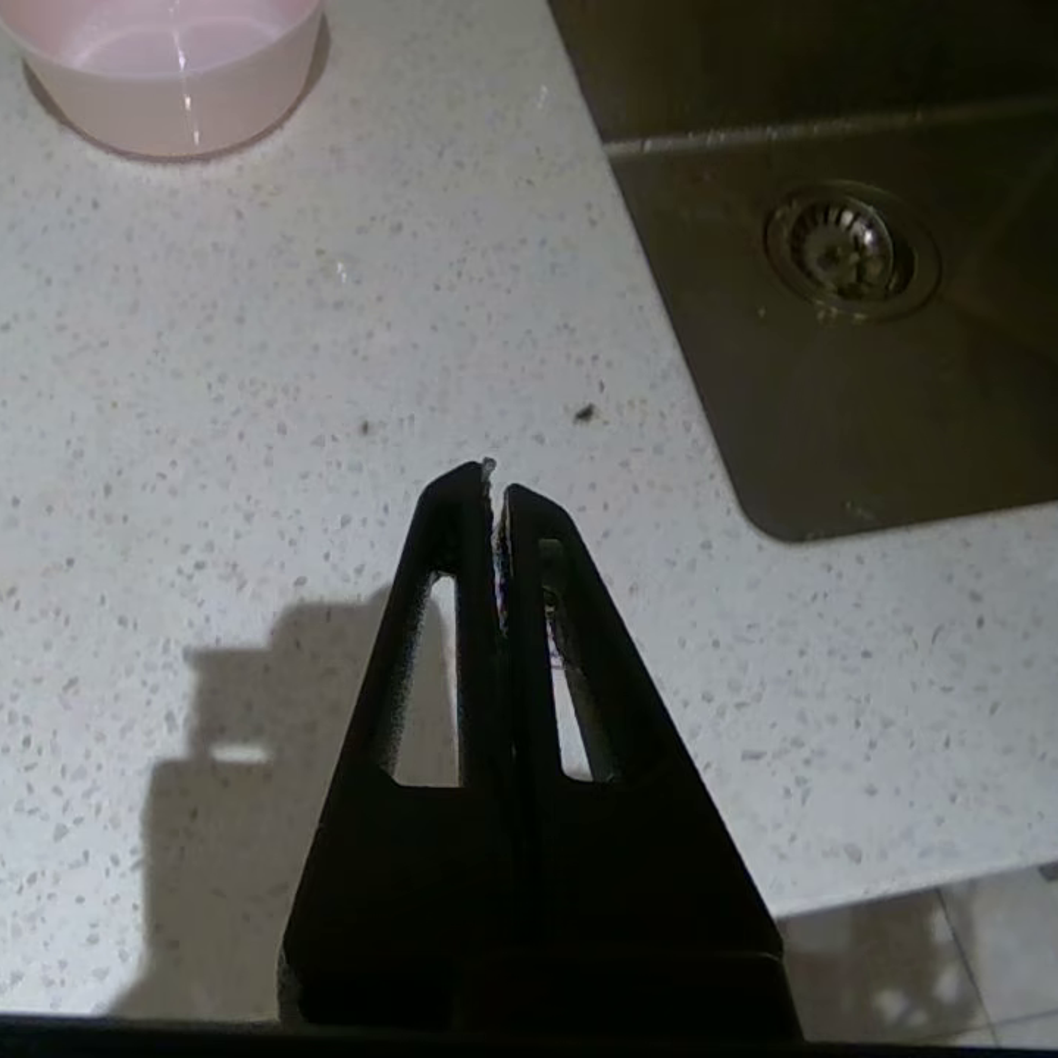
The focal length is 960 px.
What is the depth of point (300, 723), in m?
0.276
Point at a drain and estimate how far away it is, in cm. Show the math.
Position in the image: (851, 247)
Edge pixels: (774, 210), (933, 289)
Span in the image = √((933 - 774)² + (289 - 210)²) = 178 px
Real span ≈ 11.9 cm
Depth = focal length × real span / span in the image = 960 × 11.9 / 178 = 64.2 cm
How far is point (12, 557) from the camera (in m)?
0.300
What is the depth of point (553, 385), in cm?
32.7
